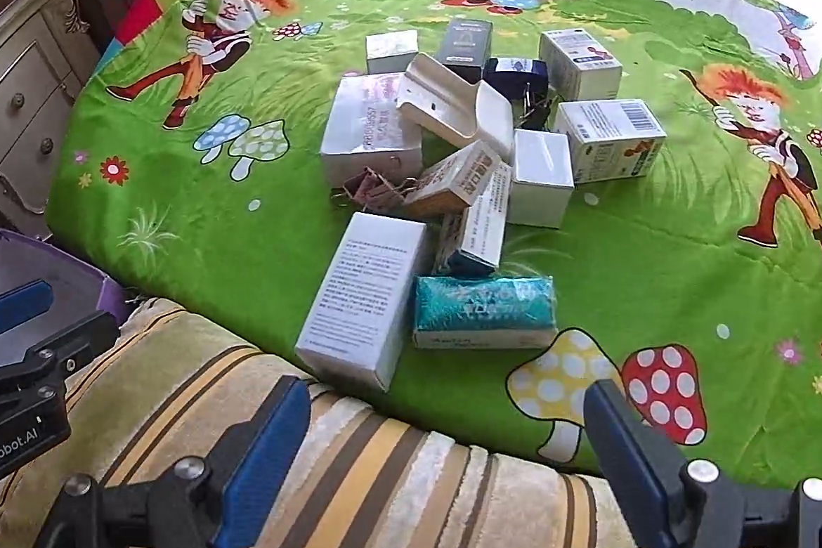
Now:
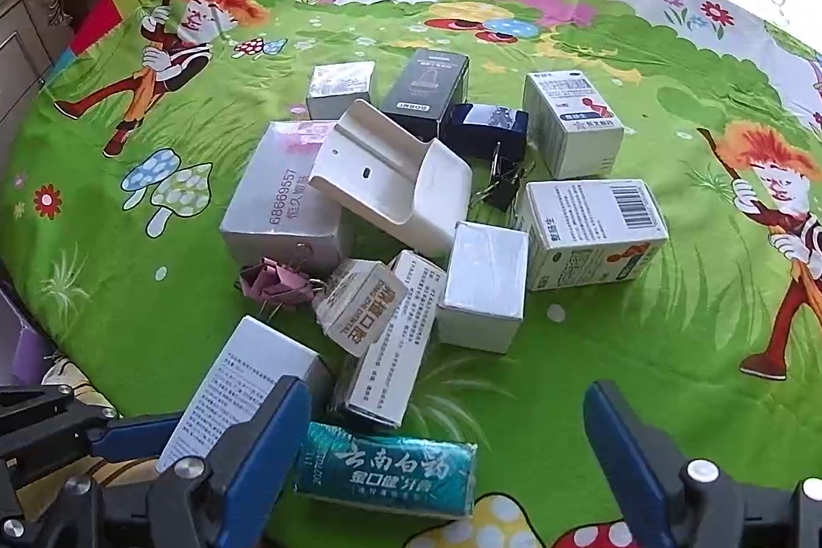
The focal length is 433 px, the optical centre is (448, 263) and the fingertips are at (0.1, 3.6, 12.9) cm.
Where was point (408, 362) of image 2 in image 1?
[496, 224]
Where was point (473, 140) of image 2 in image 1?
[506, 83]
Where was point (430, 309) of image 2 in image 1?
[505, 189]
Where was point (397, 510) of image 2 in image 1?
[499, 336]
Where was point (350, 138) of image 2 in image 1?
[417, 81]
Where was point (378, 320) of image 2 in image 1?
[482, 179]
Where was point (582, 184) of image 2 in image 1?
[598, 102]
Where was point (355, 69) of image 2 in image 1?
[402, 36]
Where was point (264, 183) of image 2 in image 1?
[350, 120]
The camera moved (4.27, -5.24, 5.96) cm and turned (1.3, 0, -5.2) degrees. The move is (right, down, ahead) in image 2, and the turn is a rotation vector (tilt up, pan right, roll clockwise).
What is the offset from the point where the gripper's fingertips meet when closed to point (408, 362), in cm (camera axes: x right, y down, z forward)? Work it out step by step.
Same point in image 1: (496, 224)
Lens distortion: small
Without the rotation = (496, 224) rotated by (-1.3, 0, 5.2) degrees = (499, 238)
Shift in y = 238 - 362 = -124 px
Pixels from centre = 238 - 263 = -25 px
Depth = (focal length × move down - pixels from centre × move ahead) / shift = (433 × (-5.24) - (-25) × 5.96) / (-124) = (-2268.92 - (-149)) / (-124) = -2119.92 / (-124) = 17.1 cm
Right of the camera = (x - centre x) × depth / focal length = (408 - 448) × 17.1 / 433 = -1.6 cm
Down from the camera = (y - centre y) × depth / focal length = (362 - 263) × 17.1 / 433 = 3.9 cm
From the fingertips = (right, down, depth) - fingertips = (-1.6, 3.9, 17.1) - (0.1, 3.6, 12.9) = (-1.7, 0.3, 4.2) cm
Would the fingertips close on that exact spot? no
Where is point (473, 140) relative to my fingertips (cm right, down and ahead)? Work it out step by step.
Same point in image 1: (506, 83)
Lens distortion: too large to triangulate
Estimated depth ≈ 26.1 cm
Right of the camera ≈ 1.5 cm
Down from the camera ≈ -7.6 cm
From the fingertips = (right, down, depth) - fingertips = (1.5, -7.6, 26.1) - (0.1, 3.6, 12.9) = (1.4, -11.2, 13.2) cm
Would the fingertips close on that exact spot? no
